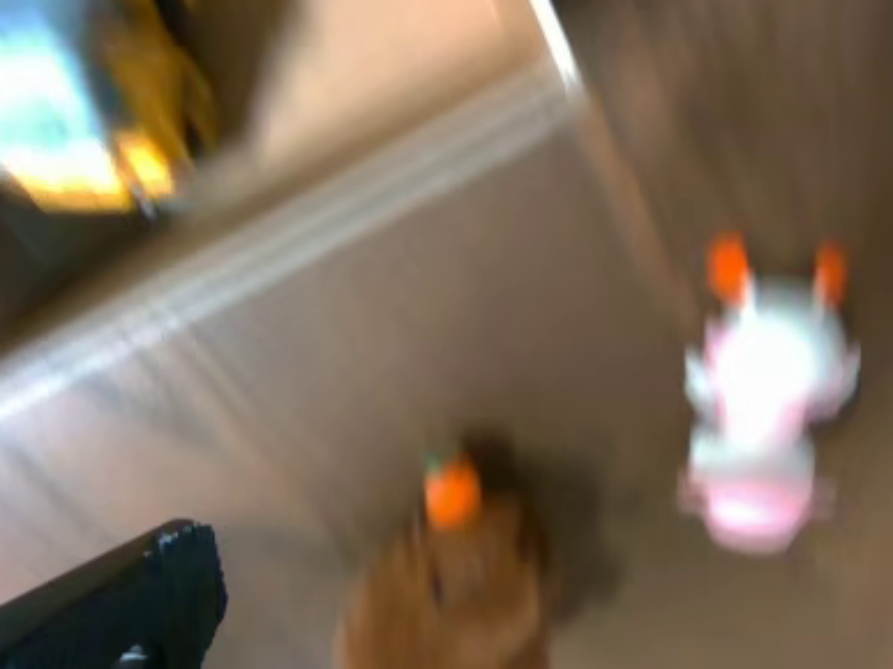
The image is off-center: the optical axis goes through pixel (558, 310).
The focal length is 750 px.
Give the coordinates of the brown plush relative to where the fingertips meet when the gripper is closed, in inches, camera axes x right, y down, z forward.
(-1.8, 3.6, 7.3)
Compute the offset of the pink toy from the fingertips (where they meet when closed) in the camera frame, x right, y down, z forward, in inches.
(3.3, -0.5, 7.6)
